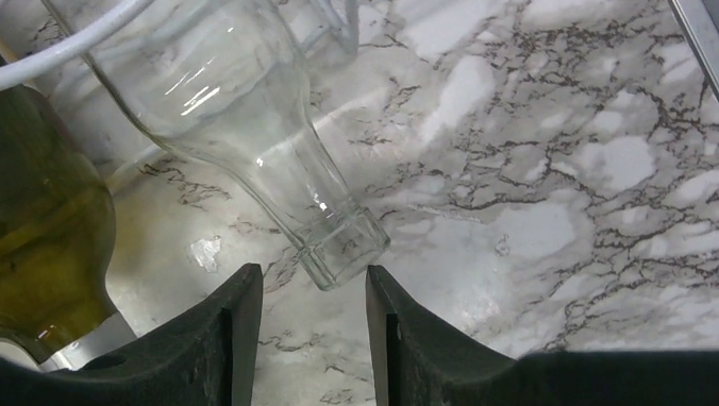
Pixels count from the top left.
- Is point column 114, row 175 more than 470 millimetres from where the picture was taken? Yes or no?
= no
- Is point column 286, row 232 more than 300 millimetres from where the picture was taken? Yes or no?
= no
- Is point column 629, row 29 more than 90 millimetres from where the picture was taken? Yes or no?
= yes
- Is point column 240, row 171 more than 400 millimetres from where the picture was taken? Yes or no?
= no
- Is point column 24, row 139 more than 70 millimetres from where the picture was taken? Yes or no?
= yes
